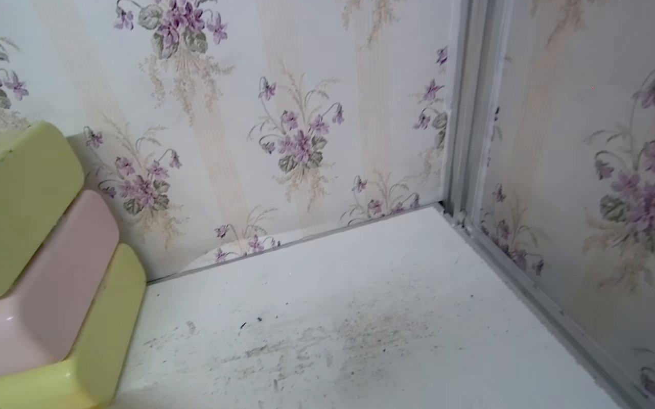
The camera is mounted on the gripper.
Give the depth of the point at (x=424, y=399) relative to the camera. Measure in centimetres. around 30.3 centimetres
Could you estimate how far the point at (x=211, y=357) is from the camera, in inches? around 13.8 inches
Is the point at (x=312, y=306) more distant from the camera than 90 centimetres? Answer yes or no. no
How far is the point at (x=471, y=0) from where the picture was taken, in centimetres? around 43.7 centimetres
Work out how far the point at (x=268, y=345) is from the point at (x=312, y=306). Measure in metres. around 0.067 metres
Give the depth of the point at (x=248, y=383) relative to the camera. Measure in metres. around 0.324 metres
